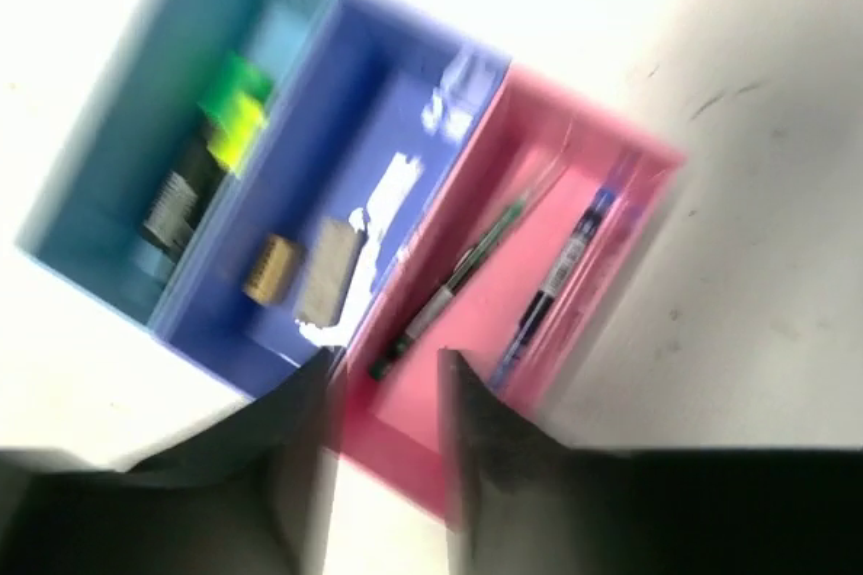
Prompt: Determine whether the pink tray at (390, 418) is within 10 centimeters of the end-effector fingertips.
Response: no

